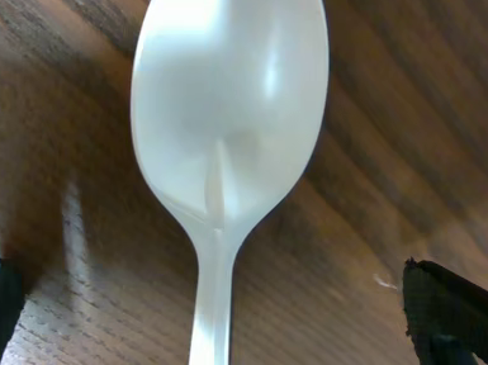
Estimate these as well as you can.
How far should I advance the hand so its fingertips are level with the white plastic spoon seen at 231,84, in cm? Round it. 1 cm.
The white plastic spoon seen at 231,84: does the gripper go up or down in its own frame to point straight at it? Up.
